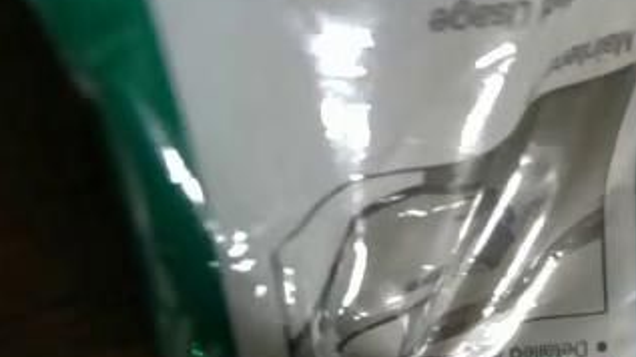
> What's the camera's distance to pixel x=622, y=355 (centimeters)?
That's 9.1cm.
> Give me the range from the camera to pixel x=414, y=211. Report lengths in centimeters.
7.3cm.
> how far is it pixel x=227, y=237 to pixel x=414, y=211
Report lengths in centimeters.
Estimated: 2.2cm.
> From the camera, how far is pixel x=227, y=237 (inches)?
Approximately 2.4in.
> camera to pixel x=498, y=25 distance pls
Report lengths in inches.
Maybe 2.6in.
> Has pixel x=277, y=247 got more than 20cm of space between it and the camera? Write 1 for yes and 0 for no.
0
